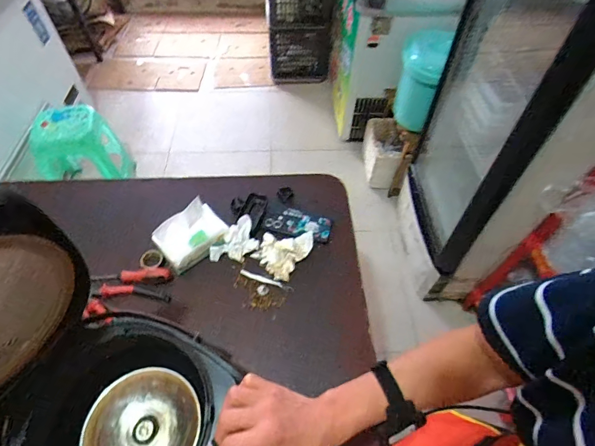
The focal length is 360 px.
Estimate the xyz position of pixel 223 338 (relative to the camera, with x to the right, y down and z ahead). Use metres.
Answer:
(-0.144, 0.227, 0.699)

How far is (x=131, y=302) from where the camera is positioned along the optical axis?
0.715m

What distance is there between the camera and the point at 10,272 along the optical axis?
1.317ft

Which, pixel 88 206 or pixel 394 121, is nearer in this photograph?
pixel 88 206

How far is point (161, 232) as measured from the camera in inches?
28.78

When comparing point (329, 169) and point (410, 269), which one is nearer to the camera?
point (410, 269)

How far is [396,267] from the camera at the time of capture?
1802mm

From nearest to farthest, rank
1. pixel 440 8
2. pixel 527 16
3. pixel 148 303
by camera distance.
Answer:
pixel 148 303 → pixel 527 16 → pixel 440 8

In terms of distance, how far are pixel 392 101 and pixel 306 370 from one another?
1.552m

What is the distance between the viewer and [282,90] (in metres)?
2.294

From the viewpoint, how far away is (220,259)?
79.6 centimetres

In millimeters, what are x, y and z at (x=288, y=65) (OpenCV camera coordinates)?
(-62, -1050, 2375)

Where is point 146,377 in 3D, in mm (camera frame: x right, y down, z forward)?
(-250, 255, 589)

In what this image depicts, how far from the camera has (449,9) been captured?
172.3 centimetres

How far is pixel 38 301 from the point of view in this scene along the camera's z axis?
0.452 meters

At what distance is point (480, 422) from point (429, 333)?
49.89 inches

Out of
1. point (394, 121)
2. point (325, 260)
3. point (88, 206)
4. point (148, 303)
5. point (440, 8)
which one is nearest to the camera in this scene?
point (148, 303)

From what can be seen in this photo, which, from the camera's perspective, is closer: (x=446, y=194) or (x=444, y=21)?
(x=446, y=194)

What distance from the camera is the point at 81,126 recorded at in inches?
62.54

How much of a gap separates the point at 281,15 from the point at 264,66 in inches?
14.09

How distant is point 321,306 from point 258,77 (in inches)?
84.24

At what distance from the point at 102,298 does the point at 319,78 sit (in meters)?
1.938

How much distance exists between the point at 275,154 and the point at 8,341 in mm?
1665
